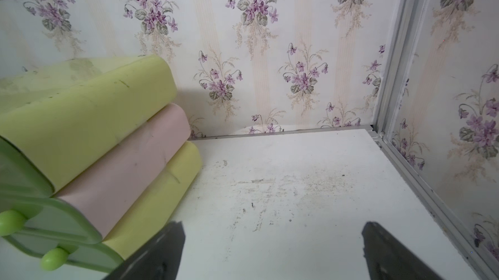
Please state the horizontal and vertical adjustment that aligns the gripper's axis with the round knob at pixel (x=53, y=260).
27.0 centimeters to the left and 15.8 centimeters down

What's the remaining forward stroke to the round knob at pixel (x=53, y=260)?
About 7.5 centimeters

